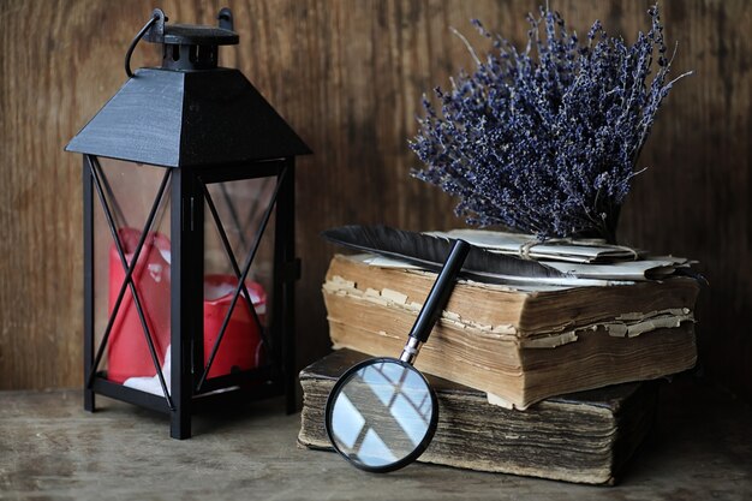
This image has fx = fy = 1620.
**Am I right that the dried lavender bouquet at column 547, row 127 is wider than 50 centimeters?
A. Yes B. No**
B.

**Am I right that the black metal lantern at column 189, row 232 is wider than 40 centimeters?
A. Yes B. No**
B.

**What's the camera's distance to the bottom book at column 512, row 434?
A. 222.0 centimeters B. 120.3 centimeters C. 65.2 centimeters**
B.

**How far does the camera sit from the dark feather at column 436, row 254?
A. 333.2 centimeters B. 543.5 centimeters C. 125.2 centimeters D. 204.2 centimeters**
C.

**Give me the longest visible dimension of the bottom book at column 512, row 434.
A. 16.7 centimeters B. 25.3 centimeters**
B.

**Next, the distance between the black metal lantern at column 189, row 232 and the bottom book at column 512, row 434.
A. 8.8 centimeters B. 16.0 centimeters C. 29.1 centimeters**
C.

